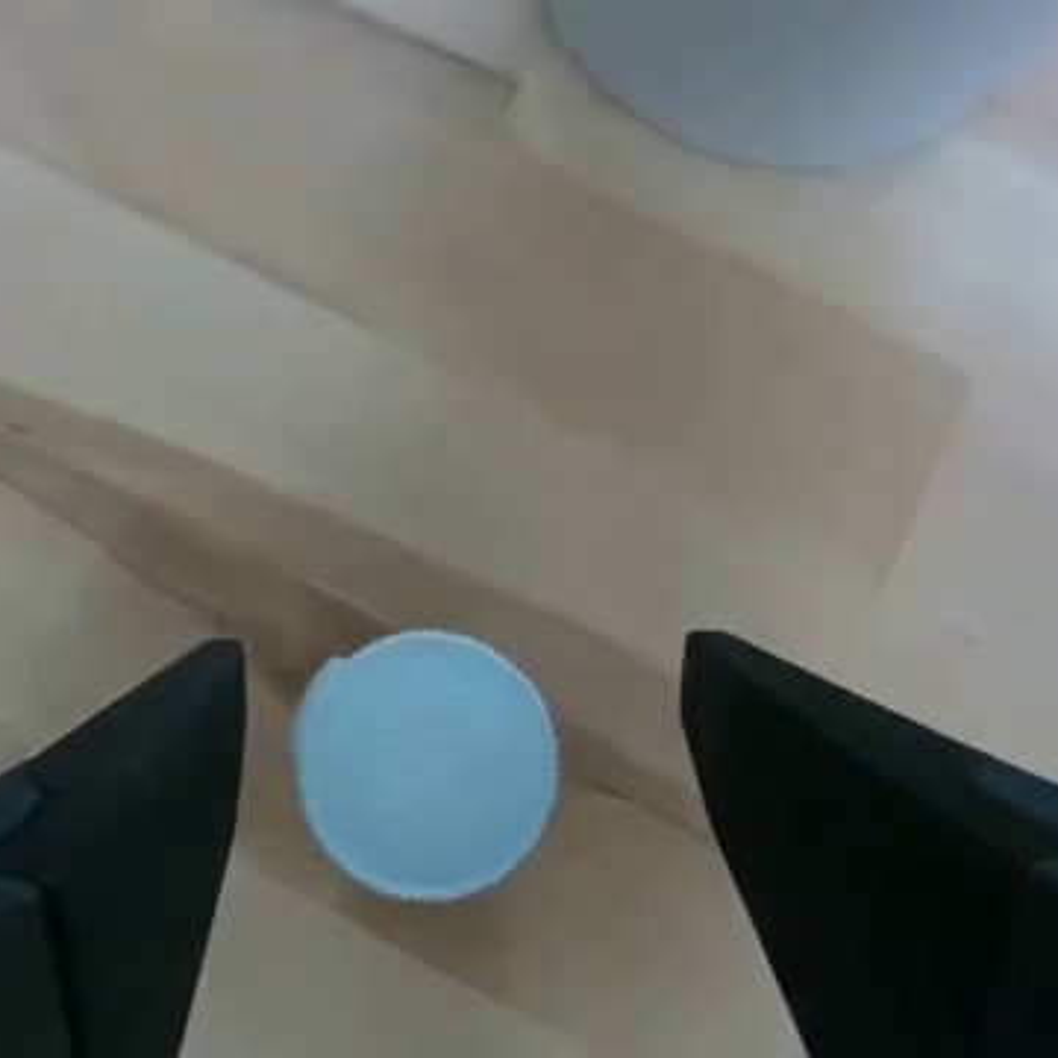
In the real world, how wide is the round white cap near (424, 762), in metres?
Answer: 0.026
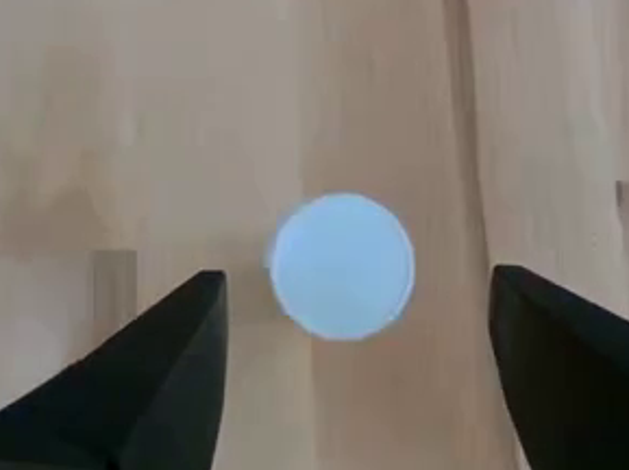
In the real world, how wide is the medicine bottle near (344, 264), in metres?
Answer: 0.027
